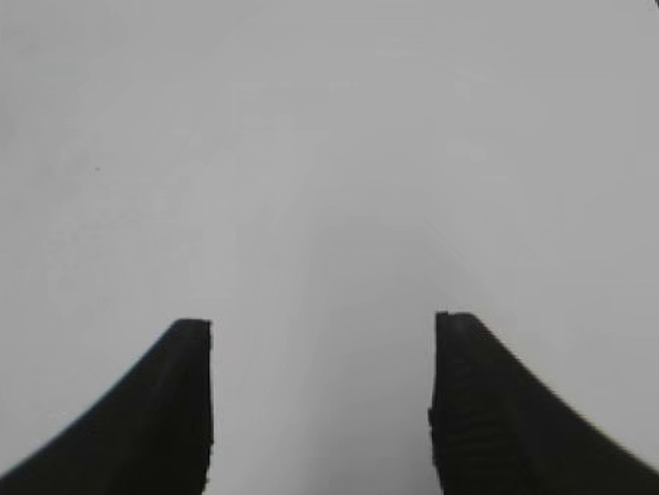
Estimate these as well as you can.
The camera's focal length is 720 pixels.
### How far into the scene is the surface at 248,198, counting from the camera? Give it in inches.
~16.7 in

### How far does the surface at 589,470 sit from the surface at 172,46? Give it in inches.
~18.6 in

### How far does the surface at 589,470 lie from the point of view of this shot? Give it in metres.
~0.076 m

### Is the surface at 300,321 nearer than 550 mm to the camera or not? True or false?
true

